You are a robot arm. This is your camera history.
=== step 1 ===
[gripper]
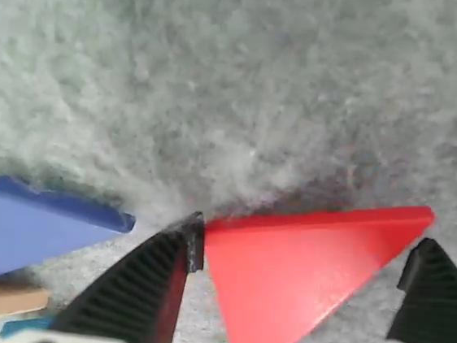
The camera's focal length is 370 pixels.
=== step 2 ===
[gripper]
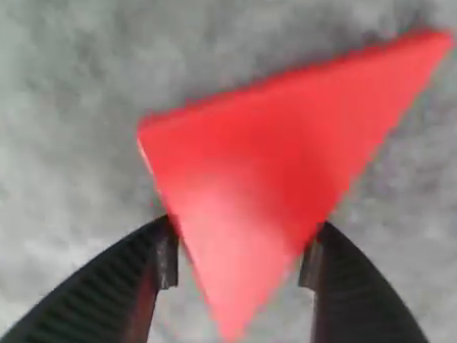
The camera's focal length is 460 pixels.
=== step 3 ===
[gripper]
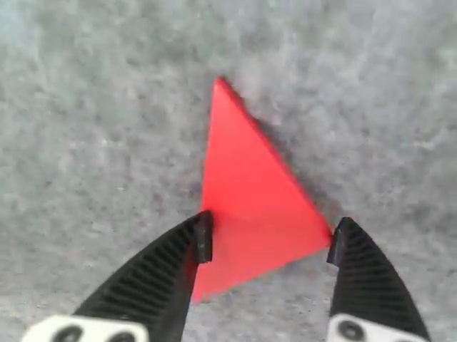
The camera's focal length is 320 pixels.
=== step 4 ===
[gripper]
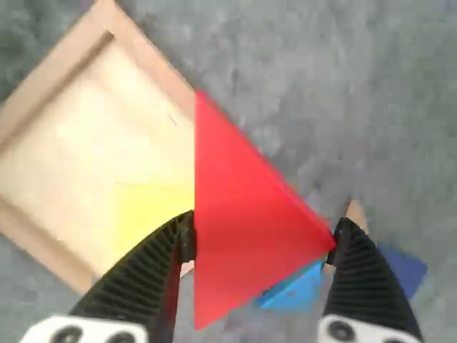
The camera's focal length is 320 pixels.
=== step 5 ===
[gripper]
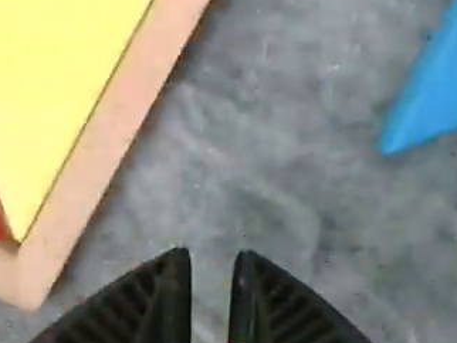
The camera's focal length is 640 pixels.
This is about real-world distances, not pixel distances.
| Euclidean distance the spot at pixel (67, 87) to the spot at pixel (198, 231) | 4.3 cm |
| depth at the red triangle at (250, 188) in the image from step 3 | 11.3 cm |
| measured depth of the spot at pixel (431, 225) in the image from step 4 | 19.0 cm |
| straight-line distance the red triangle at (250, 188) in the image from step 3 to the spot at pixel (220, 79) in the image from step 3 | 3.8 cm |
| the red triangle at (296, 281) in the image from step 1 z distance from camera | 11.5 cm |
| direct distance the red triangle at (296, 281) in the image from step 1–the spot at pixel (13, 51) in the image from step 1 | 10.4 cm |
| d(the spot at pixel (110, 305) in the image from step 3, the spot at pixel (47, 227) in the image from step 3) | 8.1 cm |
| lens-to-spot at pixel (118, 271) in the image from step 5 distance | 14.5 cm |
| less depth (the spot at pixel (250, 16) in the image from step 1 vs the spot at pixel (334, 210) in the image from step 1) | the spot at pixel (250, 16) in the image from step 1 |
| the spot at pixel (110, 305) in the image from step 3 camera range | 8.1 cm |
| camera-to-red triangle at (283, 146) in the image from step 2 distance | 10.6 cm |
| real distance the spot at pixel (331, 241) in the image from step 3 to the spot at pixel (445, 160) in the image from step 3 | 4.9 cm |
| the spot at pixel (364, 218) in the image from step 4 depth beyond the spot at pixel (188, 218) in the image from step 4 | 6.2 cm |
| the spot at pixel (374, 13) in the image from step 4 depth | 15.1 cm |
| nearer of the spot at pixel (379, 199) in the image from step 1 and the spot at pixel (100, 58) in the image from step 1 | the spot at pixel (100, 58) in the image from step 1 |
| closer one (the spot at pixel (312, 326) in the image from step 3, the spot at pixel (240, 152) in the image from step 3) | the spot at pixel (240, 152) in the image from step 3 |
